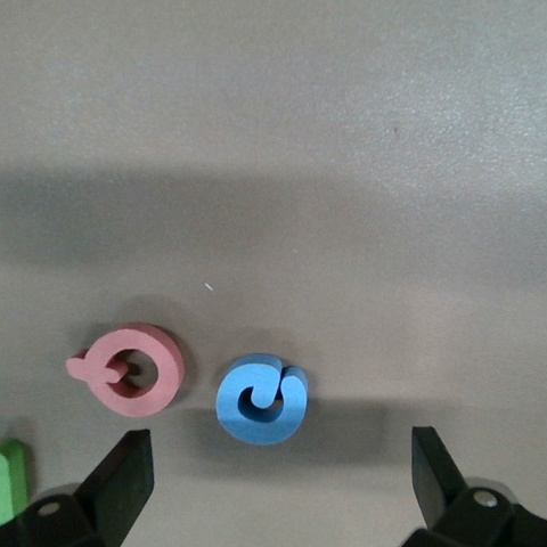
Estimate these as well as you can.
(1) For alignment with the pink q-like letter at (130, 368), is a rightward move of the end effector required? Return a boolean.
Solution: False
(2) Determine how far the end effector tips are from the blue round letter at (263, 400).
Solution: 0.9 inches.
